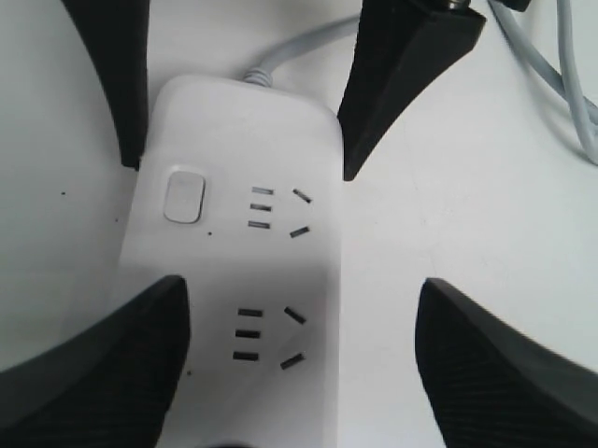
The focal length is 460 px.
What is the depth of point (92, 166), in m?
0.174
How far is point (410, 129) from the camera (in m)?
0.218
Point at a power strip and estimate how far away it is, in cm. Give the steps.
Position in the image: (235, 210)
Edge pixels: (120, 260), (339, 265)
Span in pixels = √((339 − 120)² + (265 − 260)²) = 219 px
Real span ≈ 6.9 cm
Depth = focal length × real span ÷ span in pixels = 460 × 6.9 ÷ 219 = 14.5 cm
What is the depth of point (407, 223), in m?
0.199
